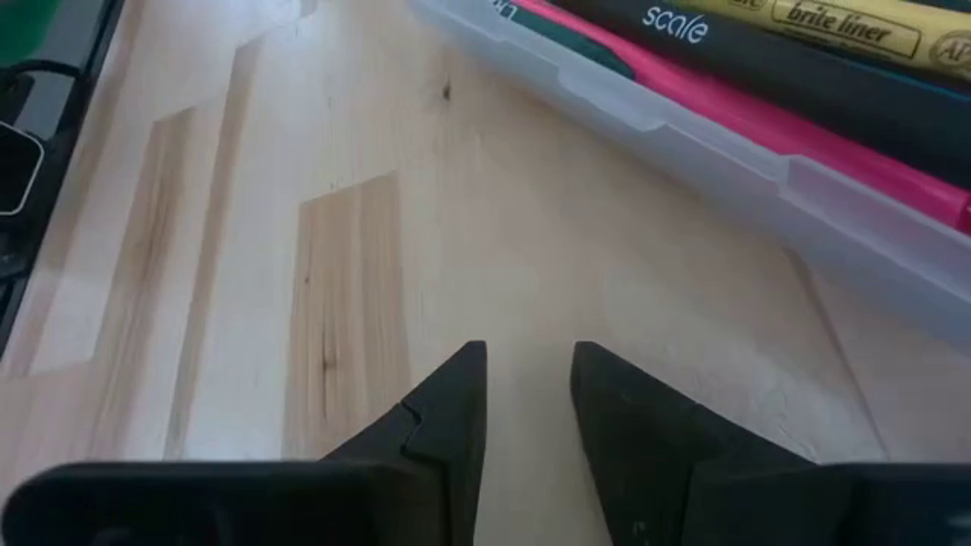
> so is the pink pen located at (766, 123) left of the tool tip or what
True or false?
False
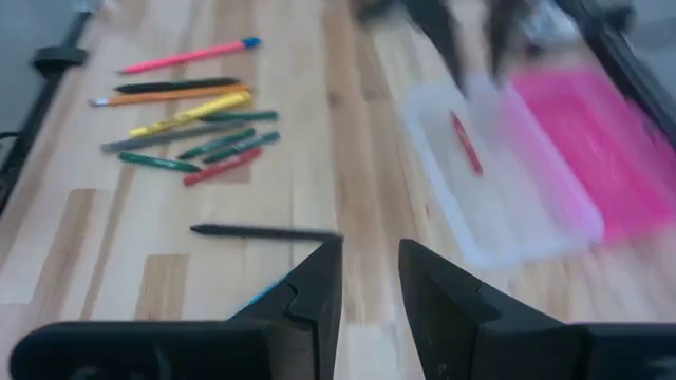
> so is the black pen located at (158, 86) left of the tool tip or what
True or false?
True
